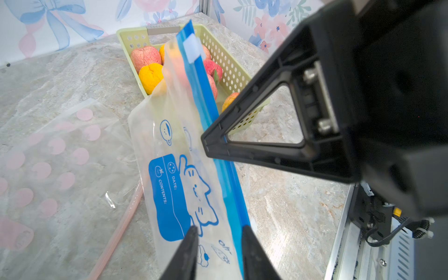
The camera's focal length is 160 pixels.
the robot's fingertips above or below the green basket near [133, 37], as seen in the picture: below
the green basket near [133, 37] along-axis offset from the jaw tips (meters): 0.346
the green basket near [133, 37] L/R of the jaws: left
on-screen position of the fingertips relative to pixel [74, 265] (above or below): above
